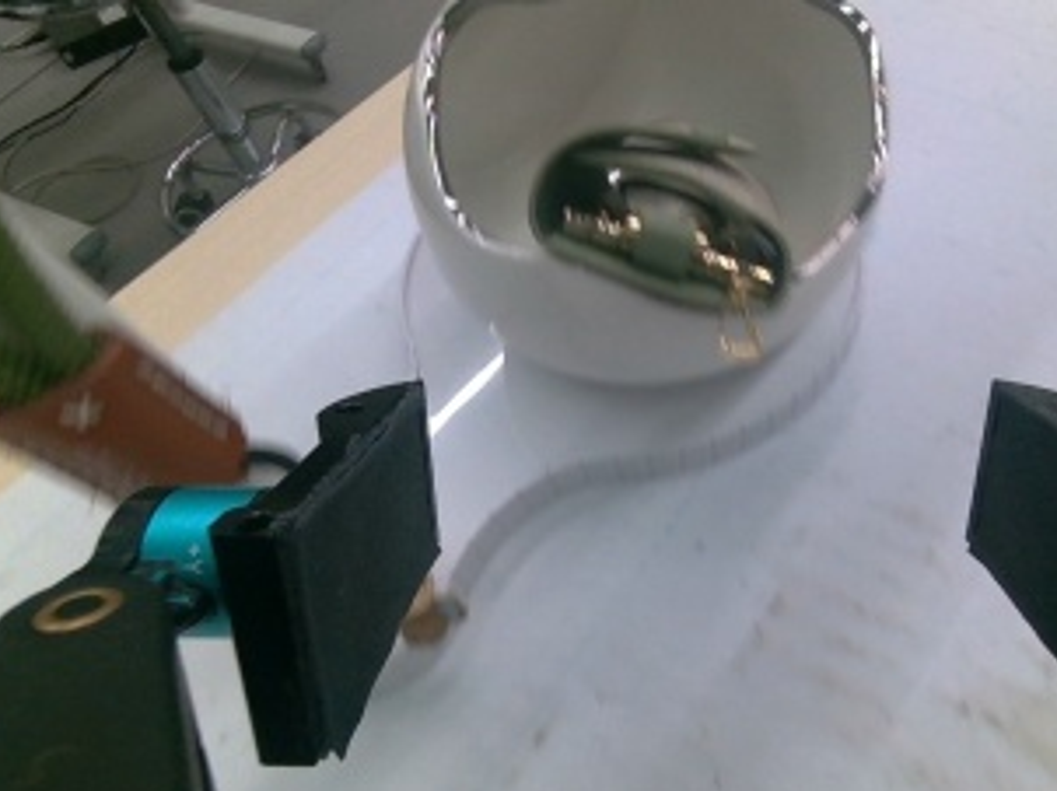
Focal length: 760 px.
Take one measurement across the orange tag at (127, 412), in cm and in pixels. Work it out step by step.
Physical size ≈ 2.3 cm
Opposite edges: (92, 484), (156, 356)
Size in pixels = √((156 - 92)² + (484 - 356)²) = 143 px
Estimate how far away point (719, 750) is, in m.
0.197
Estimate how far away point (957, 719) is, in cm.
19.5
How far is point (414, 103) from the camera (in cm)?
19.3
